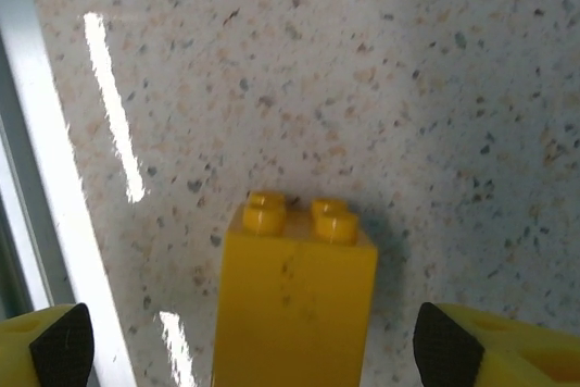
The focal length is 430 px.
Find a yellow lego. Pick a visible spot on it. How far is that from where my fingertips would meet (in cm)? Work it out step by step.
Where the fingertips would meet: at (253, 325), depth ≈ 9.3 cm
Yellow lego: at (297, 266), depth ≈ 8.7 cm
Ahead = object depth - fingertip depth = 8.7 - 9.3 = -0.6 cm
Right of the fingertips ≈ 0.9 cm
Down from the fingertips ≈ -1.4 cm
Straight-line distance = √(ahead² + right² + down²) = √((-0.6)² + 0.9² + (-1.4)²) = 1.8 cm
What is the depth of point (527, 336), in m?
0.07
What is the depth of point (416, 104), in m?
0.11
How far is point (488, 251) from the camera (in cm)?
11.5
